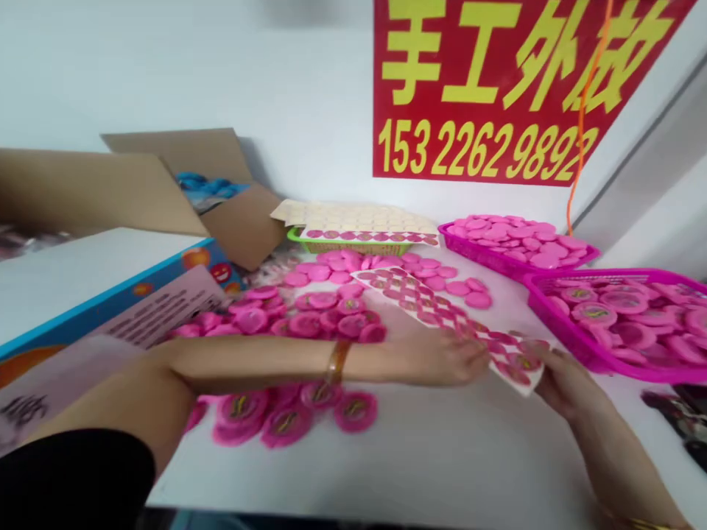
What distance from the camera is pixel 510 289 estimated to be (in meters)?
0.50

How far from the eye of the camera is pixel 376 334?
39.6 cm

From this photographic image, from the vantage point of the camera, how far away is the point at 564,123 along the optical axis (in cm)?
49.8

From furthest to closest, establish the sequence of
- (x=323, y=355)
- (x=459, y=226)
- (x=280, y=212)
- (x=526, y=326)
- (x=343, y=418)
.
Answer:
(x=280, y=212) > (x=459, y=226) > (x=526, y=326) > (x=343, y=418) > (x=323, y=355)

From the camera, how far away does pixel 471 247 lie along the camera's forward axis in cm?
58.3

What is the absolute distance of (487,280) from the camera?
0.54 metres

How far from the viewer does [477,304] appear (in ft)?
1.54

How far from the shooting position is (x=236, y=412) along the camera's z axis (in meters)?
0.30

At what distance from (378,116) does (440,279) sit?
569mm

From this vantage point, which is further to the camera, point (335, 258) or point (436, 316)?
point (335, 258)

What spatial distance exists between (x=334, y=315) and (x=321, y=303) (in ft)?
0.14

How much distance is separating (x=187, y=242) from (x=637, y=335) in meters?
0.82

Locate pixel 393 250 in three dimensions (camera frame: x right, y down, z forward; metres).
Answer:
(0.111, -0.054, 0.627)

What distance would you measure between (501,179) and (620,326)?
0.58 m

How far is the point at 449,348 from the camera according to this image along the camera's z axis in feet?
0.72

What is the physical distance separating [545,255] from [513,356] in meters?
0.32

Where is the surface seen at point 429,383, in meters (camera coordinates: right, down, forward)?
(0.076, 0.156, 0.222)

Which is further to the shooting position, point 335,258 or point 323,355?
point 335,258

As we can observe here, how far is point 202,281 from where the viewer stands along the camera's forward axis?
441 mm

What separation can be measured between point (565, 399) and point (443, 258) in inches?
18.59

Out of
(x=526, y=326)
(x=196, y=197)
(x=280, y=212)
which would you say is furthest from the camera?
(x=280, y=212)

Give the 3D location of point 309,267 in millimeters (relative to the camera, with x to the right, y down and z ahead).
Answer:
(-105, 7, 600)
